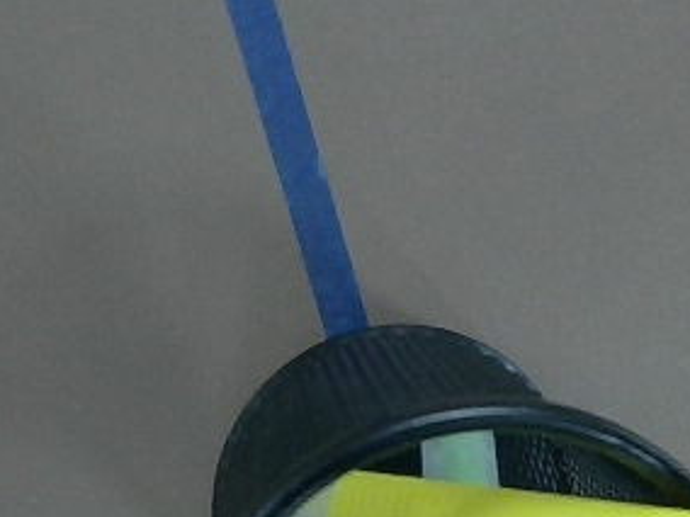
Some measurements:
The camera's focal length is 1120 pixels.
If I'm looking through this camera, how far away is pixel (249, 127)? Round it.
The camera is 24 centimeters from pixel (249, 127).

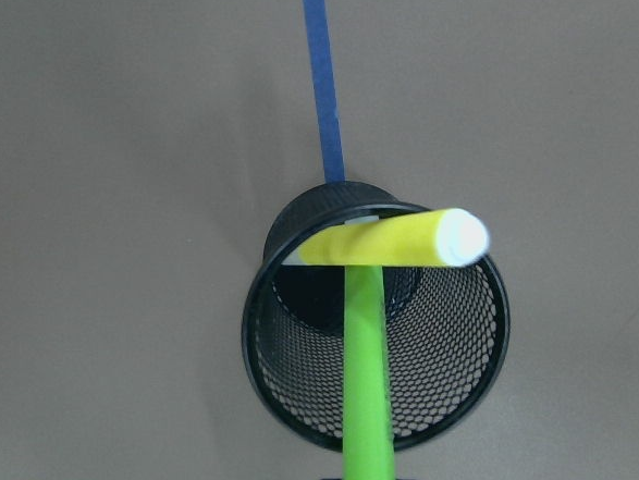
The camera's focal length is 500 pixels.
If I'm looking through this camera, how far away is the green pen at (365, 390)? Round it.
The camera is 15 centimeters from the green pen at (365, 390).

